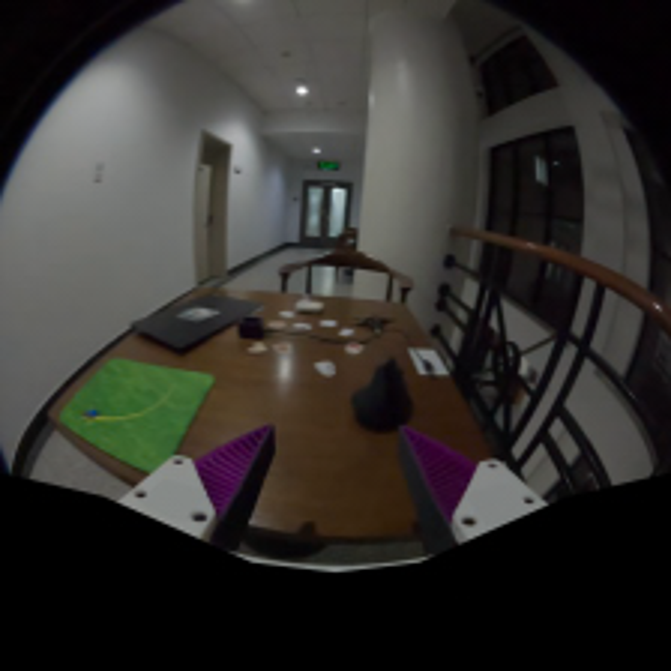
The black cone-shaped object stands 0.076 meters high.
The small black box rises 0.028 meters from the table.
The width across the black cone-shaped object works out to 0.078 meters.
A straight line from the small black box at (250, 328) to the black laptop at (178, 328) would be 0.176 meters long.
